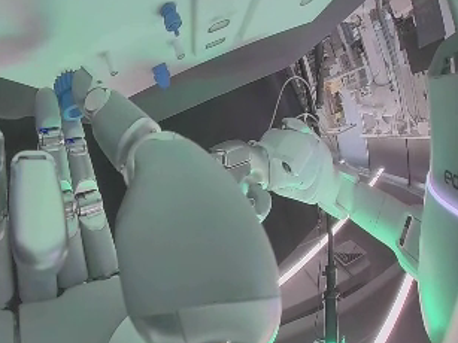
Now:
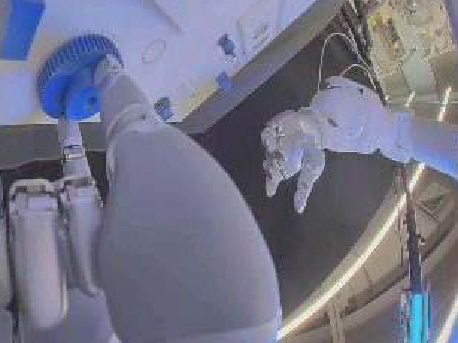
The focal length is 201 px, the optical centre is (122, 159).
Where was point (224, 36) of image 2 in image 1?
[170, 4]
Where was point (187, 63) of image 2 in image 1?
[109, 21]
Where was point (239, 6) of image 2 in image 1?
out of view
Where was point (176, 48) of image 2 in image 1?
out of view
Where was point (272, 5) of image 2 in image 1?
out of view
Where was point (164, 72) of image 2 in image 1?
[72, 20]
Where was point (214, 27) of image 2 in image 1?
out of view
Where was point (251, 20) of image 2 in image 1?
out of view
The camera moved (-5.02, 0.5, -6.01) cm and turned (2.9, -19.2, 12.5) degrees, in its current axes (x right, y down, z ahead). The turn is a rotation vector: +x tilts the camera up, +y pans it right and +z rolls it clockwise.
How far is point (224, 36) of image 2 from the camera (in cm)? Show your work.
Same point in image 1: (170, 4)
Lens distortion: too large to triangulate
Depth: about 18.9 cm
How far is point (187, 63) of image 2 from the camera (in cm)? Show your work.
Same point in image 1: (109, 21)
Lens distortion: too large to triangulate
Depth: about 20.5 cm
